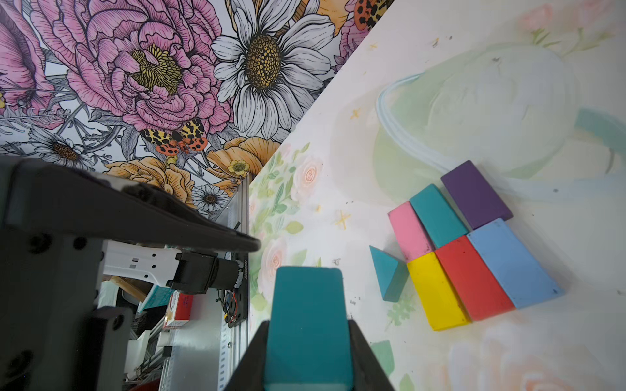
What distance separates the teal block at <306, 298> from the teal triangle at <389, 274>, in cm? 16.8 centimeters
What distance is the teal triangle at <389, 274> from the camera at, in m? 0.228 meters
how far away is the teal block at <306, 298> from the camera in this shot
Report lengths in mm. 87 millimeters
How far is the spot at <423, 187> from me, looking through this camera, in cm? 25.6 centimeters
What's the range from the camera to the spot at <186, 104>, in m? 0.528 meters
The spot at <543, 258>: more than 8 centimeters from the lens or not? yep
